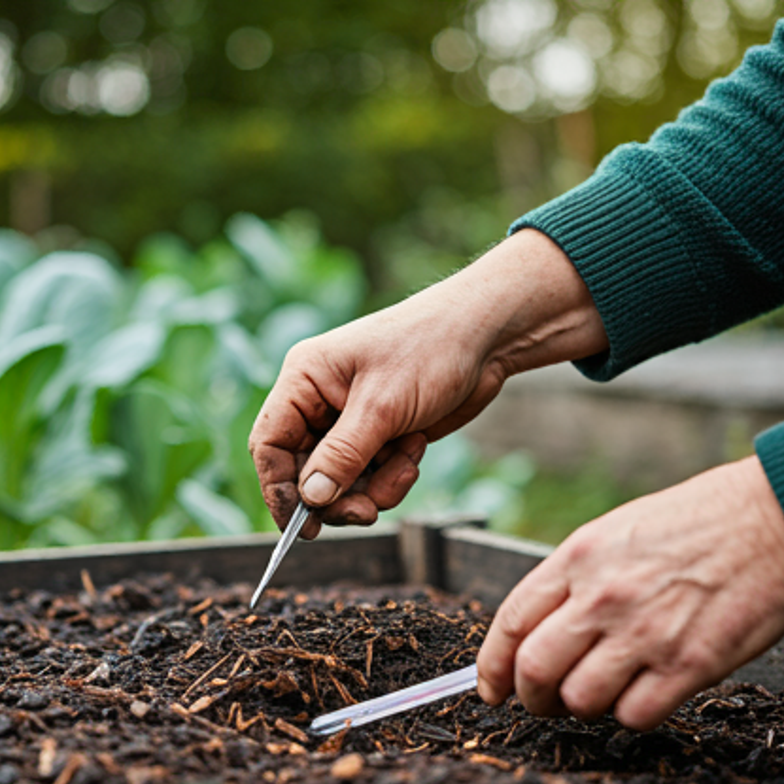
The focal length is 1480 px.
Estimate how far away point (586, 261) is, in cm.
82.8
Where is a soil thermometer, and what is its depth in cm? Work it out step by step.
Pixel: (395, 701)
Edges: (308, 730), (477, 675)
Apparent size = √((477 − 308)² + (730 − 675)²) = 178 px
Physical size ≈ 9.0 cm
Depth = focal length × physical size ÷ apparent size = 1480 × 9.0 ÷ 178 = 74.8 cm
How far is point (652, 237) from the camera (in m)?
0.83
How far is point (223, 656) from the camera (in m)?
0.80
